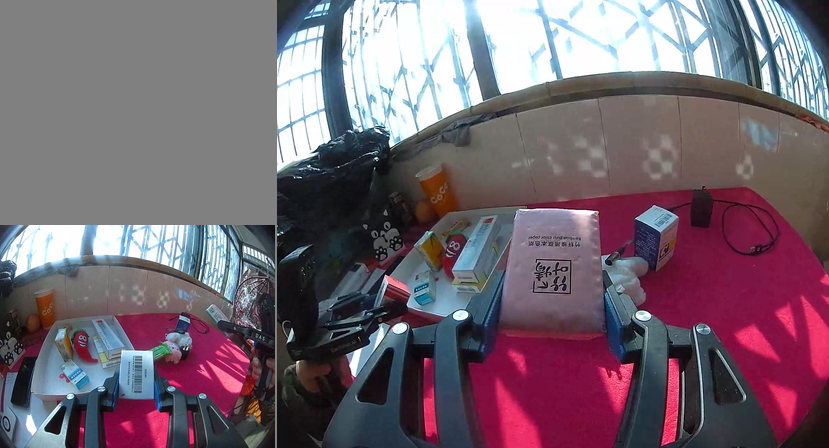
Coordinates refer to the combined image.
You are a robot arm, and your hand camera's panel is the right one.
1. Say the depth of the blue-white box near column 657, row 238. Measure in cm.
That's 26.6 cm.
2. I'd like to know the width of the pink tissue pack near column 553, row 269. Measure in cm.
Close to 4.7 cm.
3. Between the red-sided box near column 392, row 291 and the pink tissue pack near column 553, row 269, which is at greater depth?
It would be the red-sided box.
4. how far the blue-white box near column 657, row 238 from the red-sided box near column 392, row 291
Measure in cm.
approx 33.7 cm
